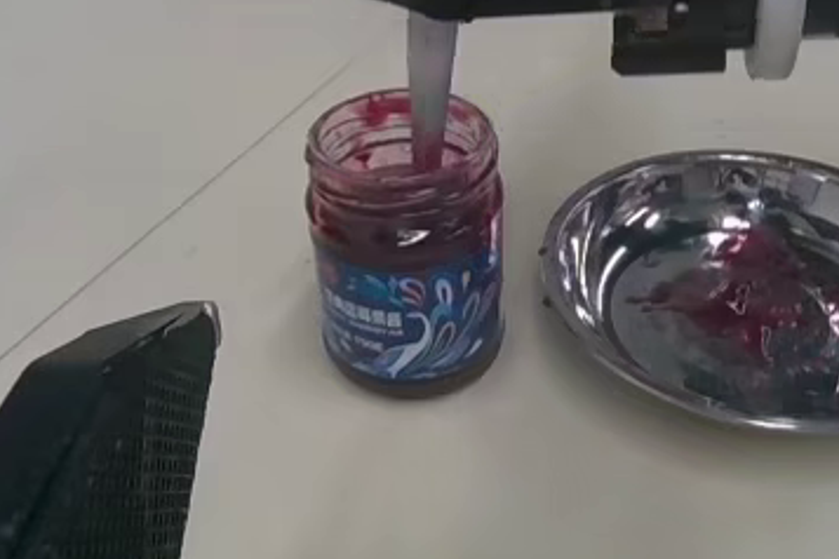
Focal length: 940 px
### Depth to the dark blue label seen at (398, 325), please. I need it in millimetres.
261 millimetres

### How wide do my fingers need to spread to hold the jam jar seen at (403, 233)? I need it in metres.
0.05 metres

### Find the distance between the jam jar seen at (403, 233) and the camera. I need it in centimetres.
24 centimetres

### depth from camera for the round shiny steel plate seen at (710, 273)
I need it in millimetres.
324 millimetres

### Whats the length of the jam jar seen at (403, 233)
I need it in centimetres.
9 centimetres

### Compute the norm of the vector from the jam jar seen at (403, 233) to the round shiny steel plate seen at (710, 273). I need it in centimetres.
13 centimetres

